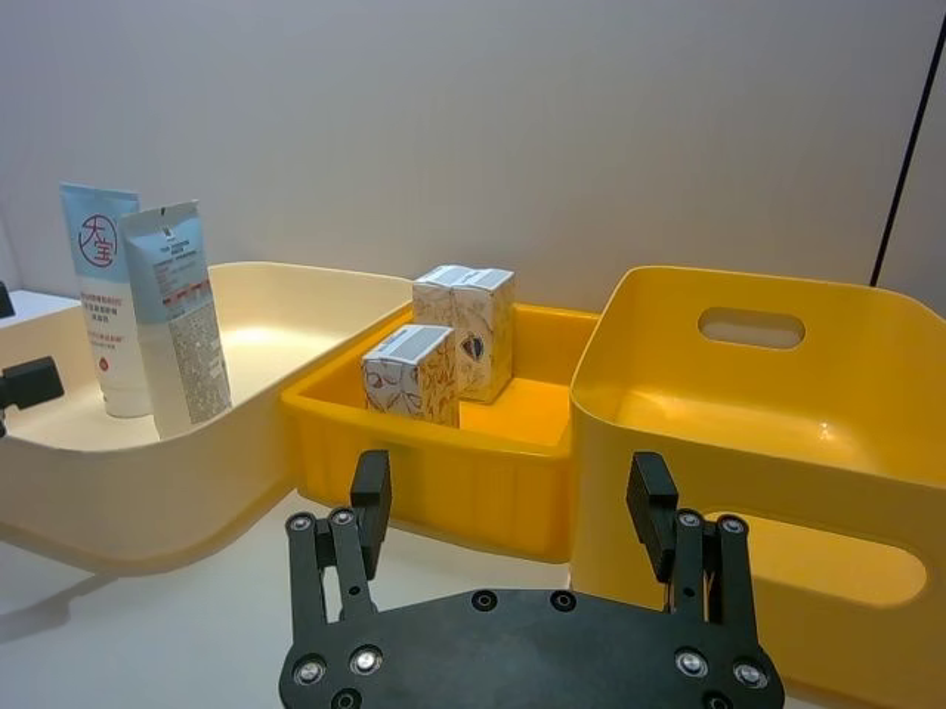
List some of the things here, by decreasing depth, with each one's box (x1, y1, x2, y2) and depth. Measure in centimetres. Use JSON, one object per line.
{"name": "yellow plastic basket", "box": [572, 267, 946, 709], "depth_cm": 46.0}
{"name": "small patterned box", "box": [414, 266, 514, 402], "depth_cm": 45.8}
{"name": "white blue squeeze tube", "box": [61, 183, 151, 418], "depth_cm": 42.2}
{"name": "white blue squeeze tube", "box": [118, 202, 231, 439], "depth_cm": 34.9}
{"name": "small patterned box", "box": [362, 325, 460, 427], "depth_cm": 31.7}
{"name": "yellow plastic basket", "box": [282, 306, 597, 561], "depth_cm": 30.8}
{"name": "cream plastic bin", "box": [0, 263, 411, 575], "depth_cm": 28.3}

